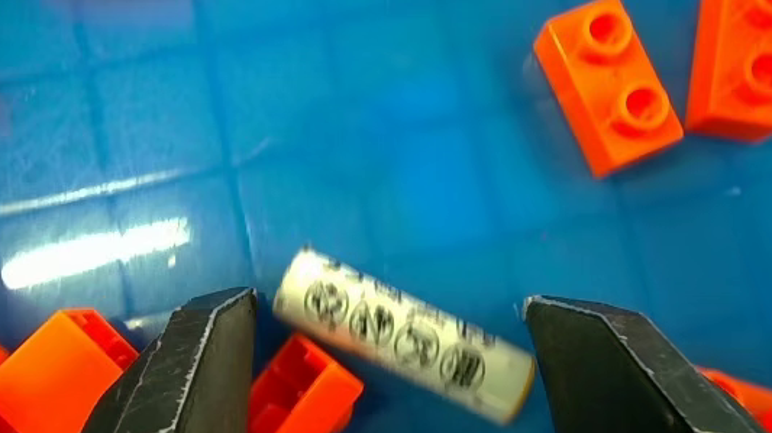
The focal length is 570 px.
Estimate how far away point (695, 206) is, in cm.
11.3
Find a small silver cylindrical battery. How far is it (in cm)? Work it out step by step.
Pixel: (326, 299)
Opposite edges: (283, 278), (526, 393)
Size in pixels = √((526 − 283)² + (393 − 278)²) = 269 px
Physical size ≈ 4.7 cm
Distance = focal length × physical size / size in pixels = 570 × 4.7 / 269 = 10.0 cm
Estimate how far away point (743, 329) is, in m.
0.11
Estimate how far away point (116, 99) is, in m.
0.12
